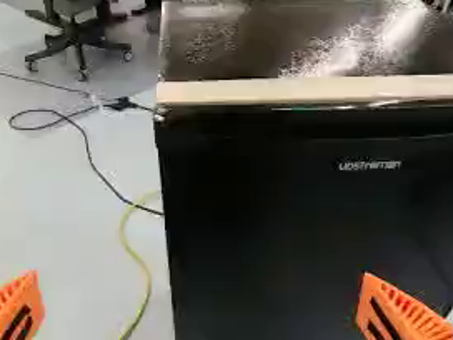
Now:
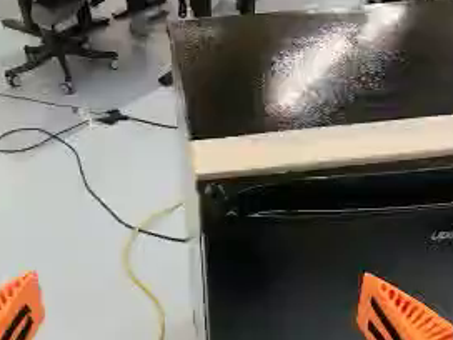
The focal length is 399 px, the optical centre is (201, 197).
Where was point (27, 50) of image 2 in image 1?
[47, 38]
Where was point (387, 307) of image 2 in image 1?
on the gripper
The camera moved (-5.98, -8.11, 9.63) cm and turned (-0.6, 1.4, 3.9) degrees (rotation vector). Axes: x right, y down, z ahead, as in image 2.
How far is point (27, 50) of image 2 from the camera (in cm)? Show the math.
In image 1: (47, 38)
Lens distortion: small
Corrected for the turn = (47, 38) rotated by (0.6, -1.4, -3.9) degrees = (24, 43)
Disparity in y = 43 - 50 = -7 px, too small to triangulate
Depth by eye ~ 237.6 cm
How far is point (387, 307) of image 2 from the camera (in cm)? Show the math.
In image 1: it moves with the camera, so can't triangulate
Depth by eye ~ 15.4 cm
